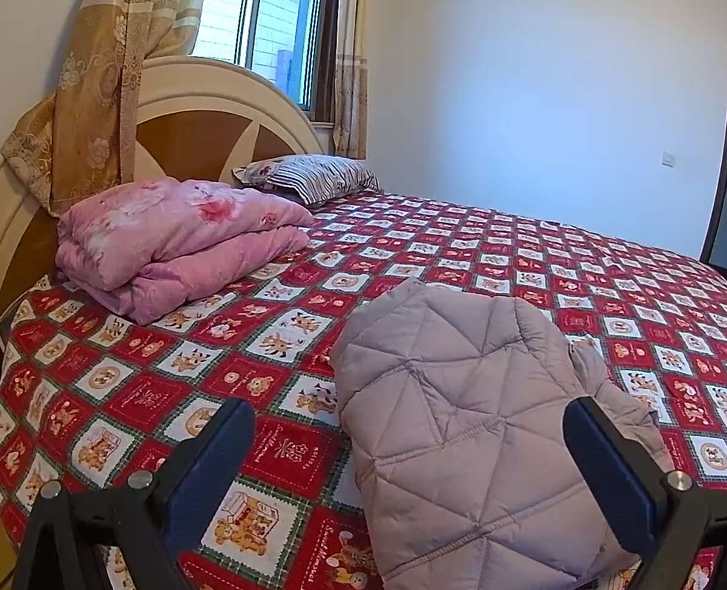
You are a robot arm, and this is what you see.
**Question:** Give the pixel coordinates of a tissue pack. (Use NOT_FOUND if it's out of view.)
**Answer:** NOT_FOUND

**Question:** Say whether the arched cream-and-brown headboard at (186, 117) is located less than 60 cm from the camera that shot this. (Use NOT_FOUND if it's out of view.)
**Answer:** No.

**Question:** Give a pixel on the bear-print bedspread, and its distance along the optical axis in centimeters. (Use NOT_FOUND if it's out of view.)
**Answer:** (677, 311), 68.7 cm

**Question:** Identify the one closer to the camera: pixel (139, 393) or pixel (501, 104).
**Answer:** Pixel (139, 393).

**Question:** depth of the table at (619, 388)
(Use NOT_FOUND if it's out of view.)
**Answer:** NOT_FOUND

